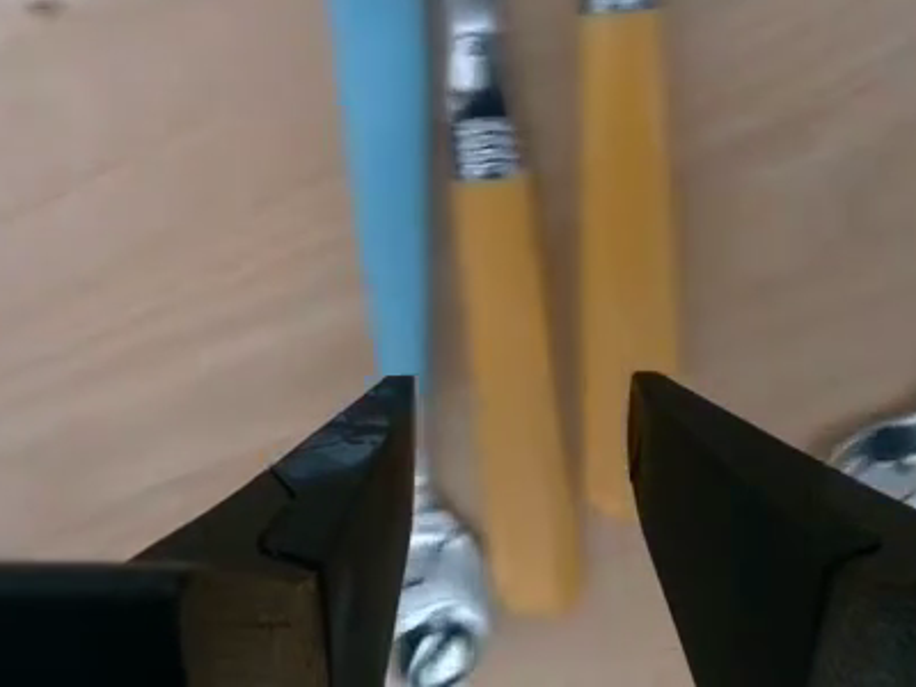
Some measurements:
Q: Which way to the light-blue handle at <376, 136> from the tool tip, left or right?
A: Left
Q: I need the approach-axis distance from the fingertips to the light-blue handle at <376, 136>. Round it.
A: Approximately 3 cm
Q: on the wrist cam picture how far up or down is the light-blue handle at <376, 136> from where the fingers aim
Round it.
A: 4 cm up
